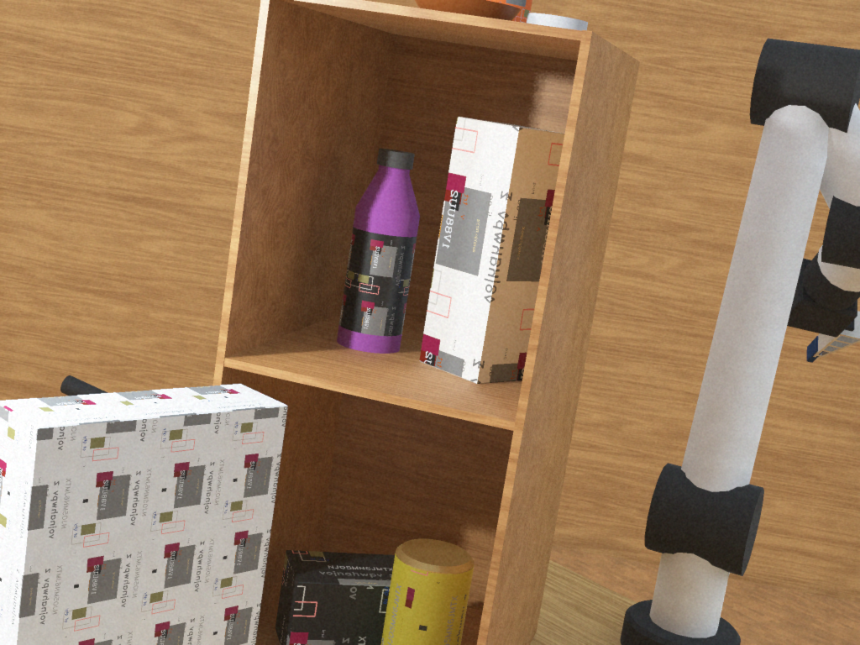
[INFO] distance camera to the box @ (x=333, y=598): 103.4cm.
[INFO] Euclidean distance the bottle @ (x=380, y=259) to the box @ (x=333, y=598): 29.0cm.
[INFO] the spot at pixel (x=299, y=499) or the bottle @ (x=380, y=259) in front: The bottle @ (x=380, y=259).
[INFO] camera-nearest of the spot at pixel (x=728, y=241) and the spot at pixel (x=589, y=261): The spot at pixel (x=589, y=261).
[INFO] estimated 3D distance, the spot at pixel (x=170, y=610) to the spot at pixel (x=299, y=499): 35.4cm.
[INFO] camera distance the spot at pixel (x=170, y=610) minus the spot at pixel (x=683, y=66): -258.8cm.
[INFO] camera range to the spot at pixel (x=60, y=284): 369.2cm.
